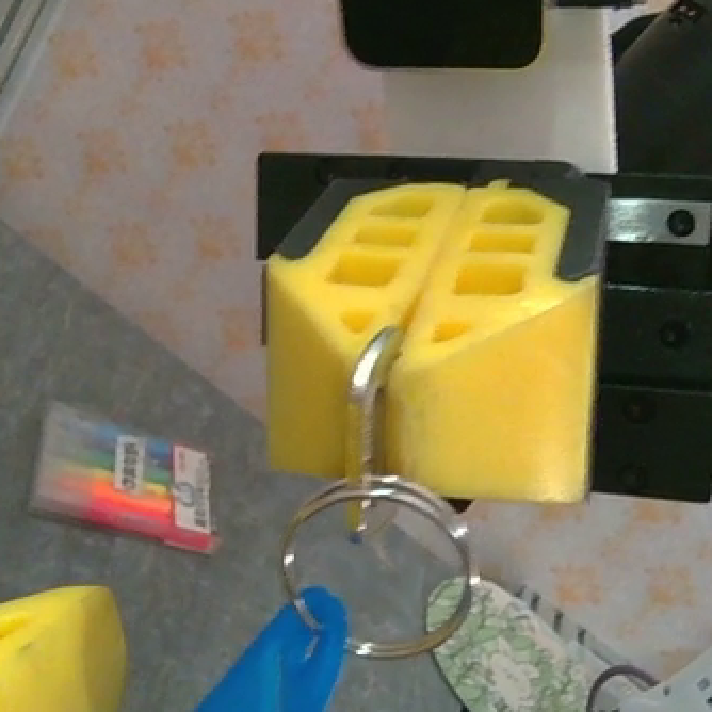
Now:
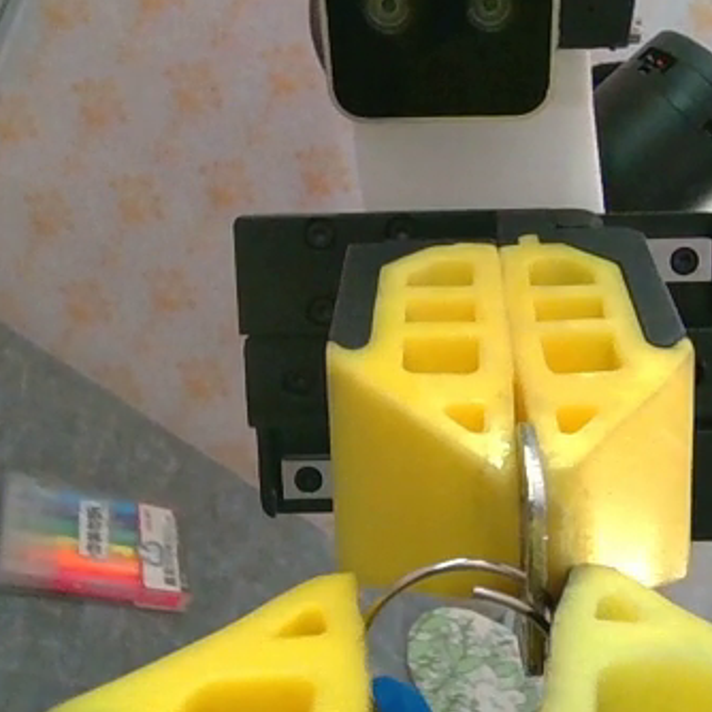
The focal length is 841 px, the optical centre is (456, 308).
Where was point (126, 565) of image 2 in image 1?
[159, 503]
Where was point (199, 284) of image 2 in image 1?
[245, 234]
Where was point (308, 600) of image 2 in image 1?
on the gripper
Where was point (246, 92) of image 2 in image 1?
[308, 44]
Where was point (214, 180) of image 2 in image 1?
[269, 131]
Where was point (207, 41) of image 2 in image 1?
out of view
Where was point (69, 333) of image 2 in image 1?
[113, 274]
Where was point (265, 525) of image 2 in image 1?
[294, 478]
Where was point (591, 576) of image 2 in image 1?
moved
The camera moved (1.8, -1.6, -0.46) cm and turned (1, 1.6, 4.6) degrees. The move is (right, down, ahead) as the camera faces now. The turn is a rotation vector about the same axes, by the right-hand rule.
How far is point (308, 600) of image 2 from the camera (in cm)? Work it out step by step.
Same point in image 1: it moves with the camera, so can't triangulate
Depth ≈ 8.3 cm
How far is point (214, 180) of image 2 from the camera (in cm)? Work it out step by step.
Same point in image 1: (269, 131)
Lens distortion: small
Without the rotation = (269, 131) rotated by (-1, -1.6, -4.6) degrees = (232, 162)
Parallax in x = 232 - 214 = 18 px
Pixels from centre = 232 - 456 = -224 px
Depth = (focal length * move right - pixels from centre * move ahead) / parallax = (841 * 1.8 - (-224) * (-0.46)) / 18 = (1513.8 - 103.04) / 18 = 1410.76 / 18 = 78.4 cm
